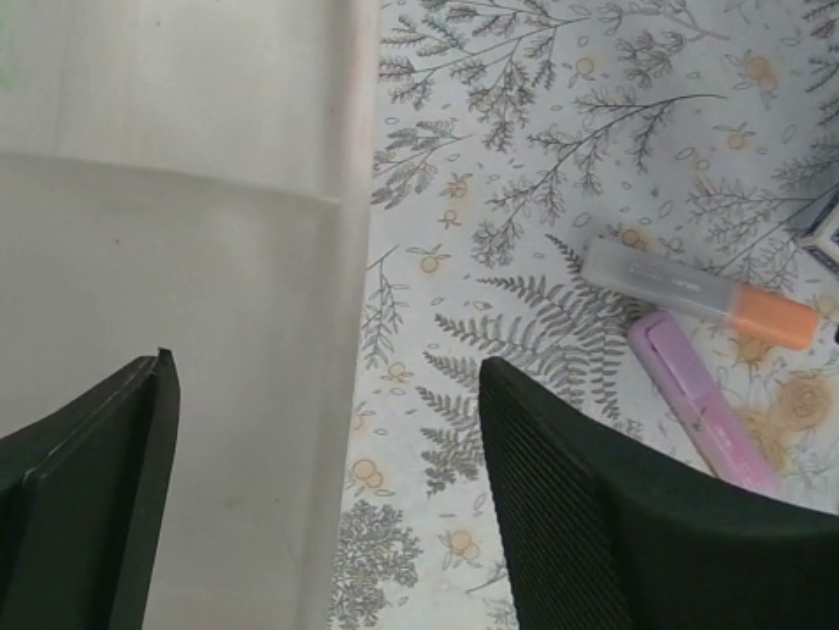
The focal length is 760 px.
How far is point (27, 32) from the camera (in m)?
0.178
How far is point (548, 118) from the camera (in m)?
0.396
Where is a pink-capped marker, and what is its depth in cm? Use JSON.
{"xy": [674, 367], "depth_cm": 37.1}
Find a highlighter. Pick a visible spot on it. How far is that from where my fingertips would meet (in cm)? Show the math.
Where the fingertips would meet: at (324, 364), depth ≈ 14.9 cm
Highlighter: at (629, 271), depth ≈ 37.6 cm
Forward = object depth − fingertip depth = 37.6 − 14.9 = 22.7 cm
Right of the fingertips ≈ 14.9 cm
Down from the fingertips ≈ -1.8 cm
Total distance = √(forward² + right² + down²) = √(22.7² + 14.9² + (-1.8)²) = 27.2 cm
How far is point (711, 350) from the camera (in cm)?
38.9
